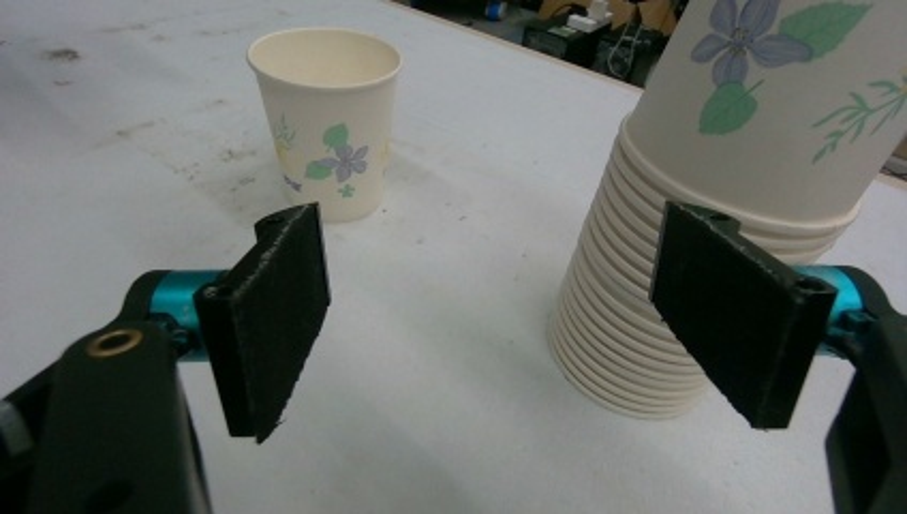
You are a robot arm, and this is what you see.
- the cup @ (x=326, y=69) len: 10 centimeters
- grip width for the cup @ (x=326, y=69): 6 centimeters
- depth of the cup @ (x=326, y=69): 25 centimeters
